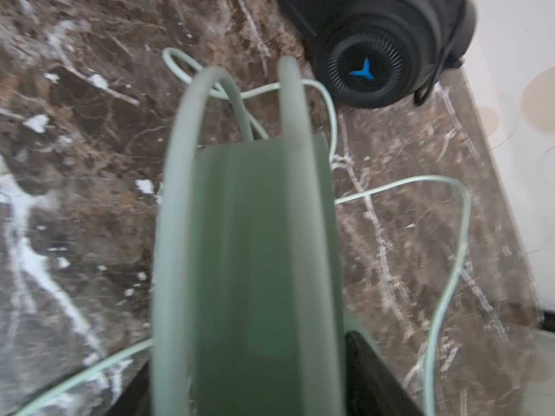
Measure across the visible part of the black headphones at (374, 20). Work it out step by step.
Physical span ≈ 15.9 cm
Edges: (281, 10), (473, 31)
Span in the image = √((473 - 281)² + (31 - 10)²) = 193 px
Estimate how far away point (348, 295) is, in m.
0.277
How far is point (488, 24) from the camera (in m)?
0.442
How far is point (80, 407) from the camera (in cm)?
15.8
